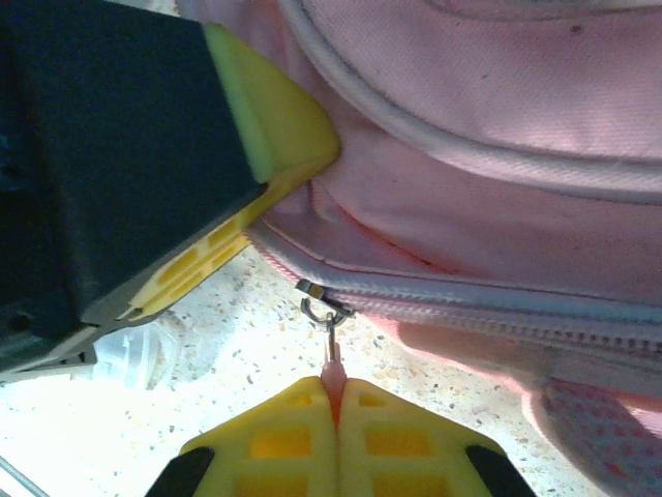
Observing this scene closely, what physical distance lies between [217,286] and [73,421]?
0.105m

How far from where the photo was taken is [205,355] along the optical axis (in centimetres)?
17.0

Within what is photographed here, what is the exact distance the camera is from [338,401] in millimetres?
80

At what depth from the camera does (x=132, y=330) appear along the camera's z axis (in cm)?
16.8

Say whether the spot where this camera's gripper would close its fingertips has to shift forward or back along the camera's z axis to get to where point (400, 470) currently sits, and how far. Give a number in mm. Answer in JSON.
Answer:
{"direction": "back", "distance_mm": 34}

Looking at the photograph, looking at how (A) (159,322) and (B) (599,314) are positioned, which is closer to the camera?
(B) (599,314)

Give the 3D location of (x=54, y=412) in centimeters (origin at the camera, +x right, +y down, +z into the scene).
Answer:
(-13.6, 7.8, 19.6)

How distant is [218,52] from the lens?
78 mm

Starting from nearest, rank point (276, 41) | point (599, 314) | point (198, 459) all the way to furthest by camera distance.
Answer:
1. point (198, 459)
2. point (599, 314)
3. point (276, 41)

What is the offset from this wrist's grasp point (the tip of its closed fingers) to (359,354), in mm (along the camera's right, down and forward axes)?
(8, 3, 56)

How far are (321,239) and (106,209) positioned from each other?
55 millimetres

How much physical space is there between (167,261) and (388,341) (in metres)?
0.096

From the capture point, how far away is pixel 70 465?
0.634 feet

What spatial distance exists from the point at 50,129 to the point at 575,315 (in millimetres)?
109

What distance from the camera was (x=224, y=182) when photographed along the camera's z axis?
0.073 m

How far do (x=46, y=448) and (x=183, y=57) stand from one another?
0.214 metres

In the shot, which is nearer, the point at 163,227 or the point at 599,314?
the point at 163,227

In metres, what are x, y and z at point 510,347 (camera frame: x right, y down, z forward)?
(0.048, 0.026, 0.109)

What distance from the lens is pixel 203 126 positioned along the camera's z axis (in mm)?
74

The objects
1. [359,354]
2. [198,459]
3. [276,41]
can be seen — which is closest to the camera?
[198,459]

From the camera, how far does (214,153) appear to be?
0.241 feet

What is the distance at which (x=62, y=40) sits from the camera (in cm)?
6.7

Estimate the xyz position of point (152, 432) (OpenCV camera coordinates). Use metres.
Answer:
(-0.080, 0.080, 0.178)

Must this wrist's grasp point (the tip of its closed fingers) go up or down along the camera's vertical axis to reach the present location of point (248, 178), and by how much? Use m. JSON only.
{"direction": "up", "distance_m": 0.048}

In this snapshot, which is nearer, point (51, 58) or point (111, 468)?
point (51, 58)

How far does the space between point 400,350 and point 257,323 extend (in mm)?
58

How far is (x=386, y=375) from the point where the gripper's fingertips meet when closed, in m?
0.057
